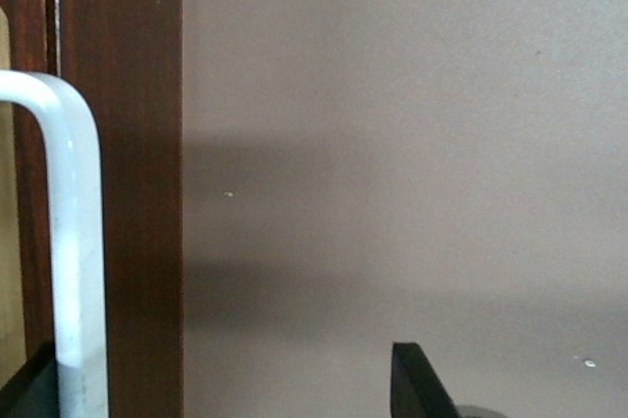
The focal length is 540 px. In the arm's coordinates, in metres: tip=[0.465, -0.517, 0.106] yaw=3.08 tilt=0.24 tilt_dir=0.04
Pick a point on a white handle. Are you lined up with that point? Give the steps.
White handle: at (61, 112)
Where the gripper would land: (300, 262)
Gap right in the picture ≈ -0.029 m
Gap up in the picture ≈ 0.080 m
Picture right, in the arm's axes = (cos(yaw), sin(yaw)) = (cos(3.08), sin(3.08)) = (-0.998, 0.062)
Picture up, in the arm's axes = (-sin(yaw), cos(yaw)) = (-0.062, -0.998)
Move = gap right · picture right + gap up · picture up = -0.029 · (-0.998, 0.062) + 0.080 · (-0.062, -0.998) = (0.024, -0.082) m
Target = tip + move = (0.465, -0.517) + (0.024, -0.082) = (0.489, -0.599) m
Distance to move = √(0.024² + (-0.082)²) = 0.085 m
Lined up (within 0.02 m)? 0.085 ≥ 0.02, so no
